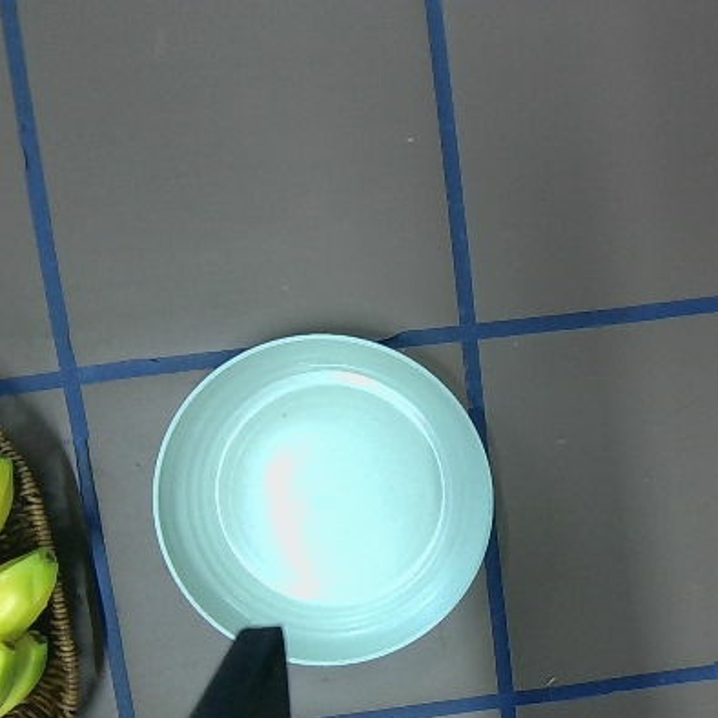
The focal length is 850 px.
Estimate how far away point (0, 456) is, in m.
0.460
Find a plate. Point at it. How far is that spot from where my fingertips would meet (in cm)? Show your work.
Where the fingertips would meet: at (542, 640), depth ≈ 15.9 cm
Plate: at (327, 500), depth ≈ 51.5 cm
Forward = object depth - fingertip depth = 51.5 - 15.9 = 35.6 cm
Right of the fingertips ≈ -10.4 cm
Down from the fingertips ≈ 0.1 cm
Straight-line distance = sqrt(forward^2 + right^2 + down^2) = sqrt(35.6^2 + (-10.4)^2 + 0.1^2) = 37.1 cm
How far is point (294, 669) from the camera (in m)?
0.534
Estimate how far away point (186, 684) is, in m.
0.531
